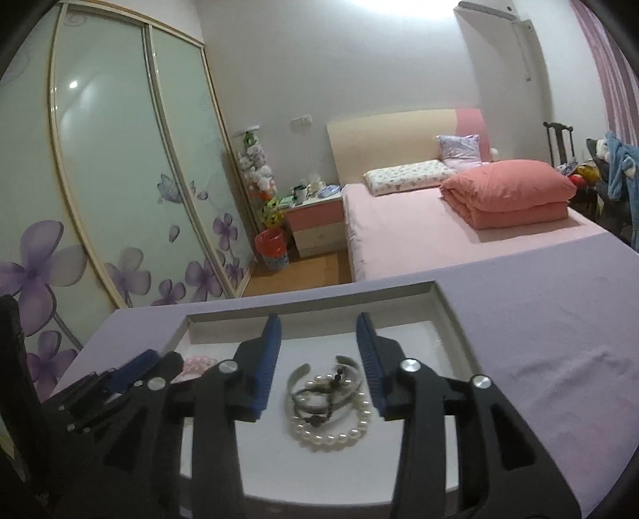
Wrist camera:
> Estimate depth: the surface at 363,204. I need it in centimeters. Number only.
151.4
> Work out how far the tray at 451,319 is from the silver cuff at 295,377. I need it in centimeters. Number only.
15.5
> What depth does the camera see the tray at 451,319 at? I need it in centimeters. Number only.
20.1
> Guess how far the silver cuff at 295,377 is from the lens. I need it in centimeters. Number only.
20.8
